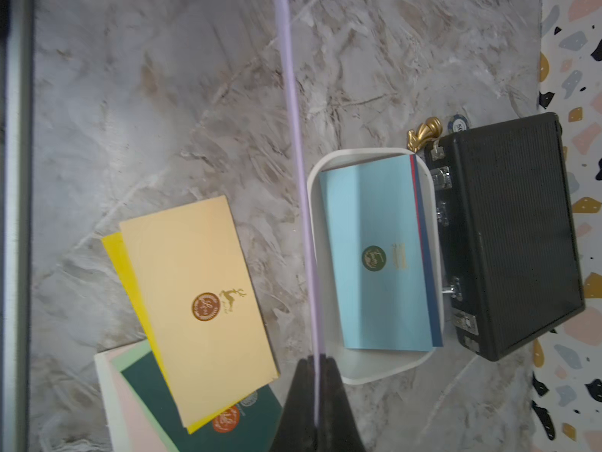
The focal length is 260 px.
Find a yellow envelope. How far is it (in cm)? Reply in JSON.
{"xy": [200, 310], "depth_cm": 29.6}
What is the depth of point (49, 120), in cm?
25.5
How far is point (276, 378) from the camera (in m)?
0.323
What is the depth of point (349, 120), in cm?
35.1
